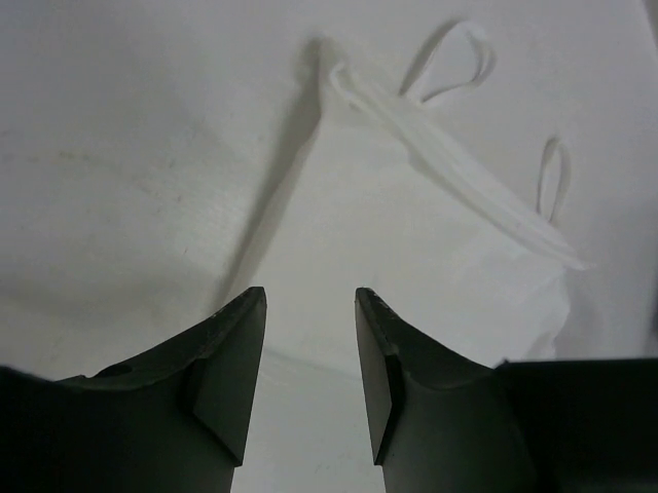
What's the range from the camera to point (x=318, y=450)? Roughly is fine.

24 cm

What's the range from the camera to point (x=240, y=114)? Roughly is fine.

19 cm

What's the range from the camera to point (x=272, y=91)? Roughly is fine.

20 cm

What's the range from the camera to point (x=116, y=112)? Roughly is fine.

16 cm

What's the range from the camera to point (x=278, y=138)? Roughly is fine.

20 cm

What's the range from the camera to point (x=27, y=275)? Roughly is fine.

15 cm

